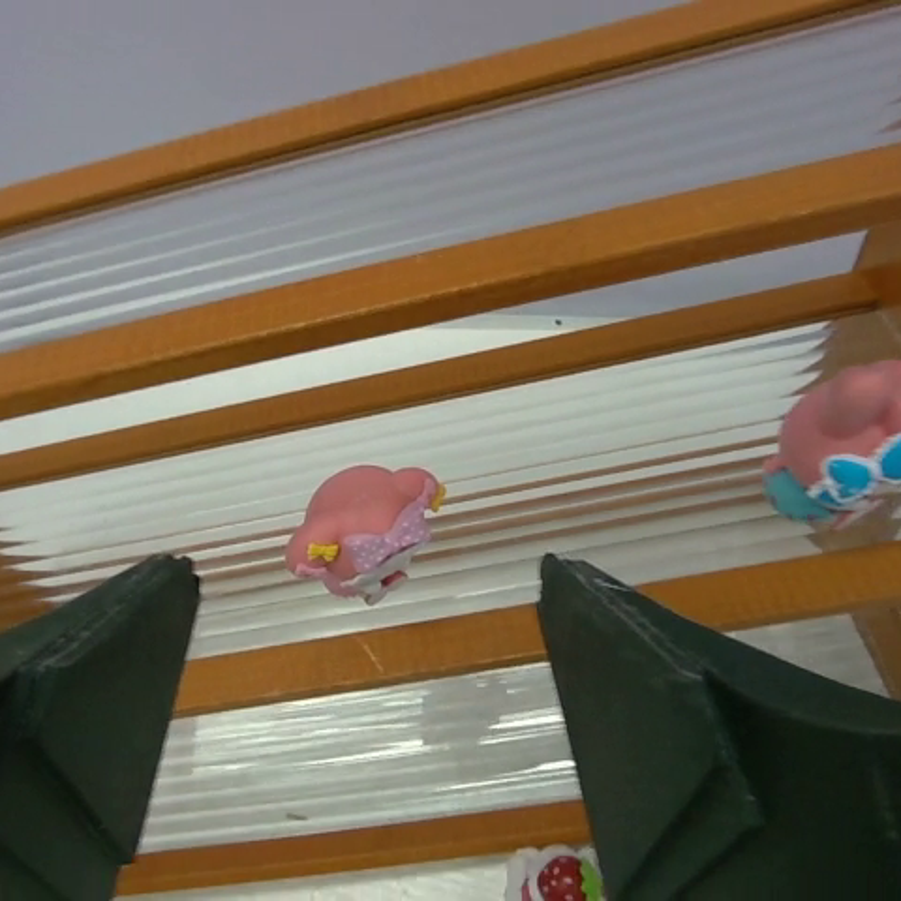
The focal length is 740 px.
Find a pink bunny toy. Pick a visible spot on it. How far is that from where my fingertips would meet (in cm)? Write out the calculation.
Where the fingertips would meet: at (353, 541), depth ≈ 14.9 cm
Pink bunny toy: at (856, 430), depth ≈ 21.9 cm
Forward = object depth - fingertip depth = 21.9 - 14.9 = 7.0 cm
Right of the fingertips ≈ 14.9 cm
Down from the fingertips ≈ -2.4 cm
Total distance = √(forward² + right² + down²) = √(7.0² + 14.9² + (-2.4)²) = 16.6 cm
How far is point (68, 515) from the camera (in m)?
0.346
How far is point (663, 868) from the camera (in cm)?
8.6
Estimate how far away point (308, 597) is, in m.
0.294
